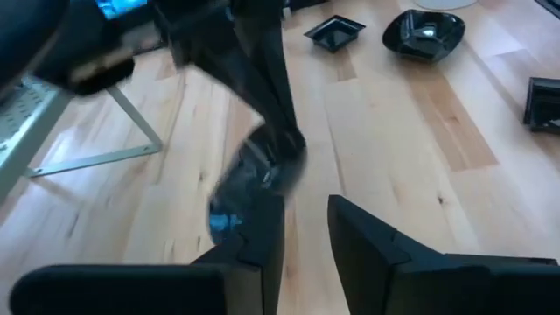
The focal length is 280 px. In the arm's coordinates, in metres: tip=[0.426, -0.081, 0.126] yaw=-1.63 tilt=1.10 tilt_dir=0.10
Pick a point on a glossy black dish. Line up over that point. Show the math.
Glossy black dish: at (423, 35)
Where the gripper would land: (349, 301)
Gap right in the picture ≈ 0.129 m
Gap up in the picture ≈ 0.261 m
Picture right, in the arm's axes = (cos(yaw), sin(yaw)) = (cos(-1.63), sin(-1.63)) = (-0.059, -0.998)
Picture up, in the arm's axes = (-sin(yaw), cos(yaw)) = (0.998, -0.059)
Move = gap right * picture right + gap up * picture up = 0.129 * (-0.059, -0.998) + 0.261 * (0.998, -0.059) = (0.253, -0.144) m
Goal = tip + move = (0.426, -0.081) + (0.253, -0.144) = (0.679, -0.225) m
Length of the move = sqrt(0.253^2 + (-0.144)^2) = 0.291 m
Lined up already (within 0.02 m)? 0.291 >= 0.02, so no
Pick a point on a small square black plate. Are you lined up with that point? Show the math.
Small square black plate: at (541, 117)
Where the gripper would land: (349, 301)
Gap right in the picture ≈ 0.184 m
Gap up in the picture ≈ 0.127 m
Picture right, in the arm's axes = (cos(yaw), sin(yaw)) = (cos(-1.63), sin(-1.63)) = (-0.059, -0.998)
Picture up, in the arm's axes = (-sin(yaw), cos(yaw)) = (0.998, -0.059)
Move = gap right * picture right + gap up * picture up = 0.184 * (-0.059, -0.998) + 0.127 * (0.998, -0.059) = (0.116, -0.191) m
Goal = tip + move = (0.426, -0.081) + (0.116, -0.191) = (0.542, -0.272) m
Length of the move = sqrt(0.116^2 + (-0.191)^2) = 0.223 m
Lined up (within 0.02 m)? 0.223 >= 0.02, so no
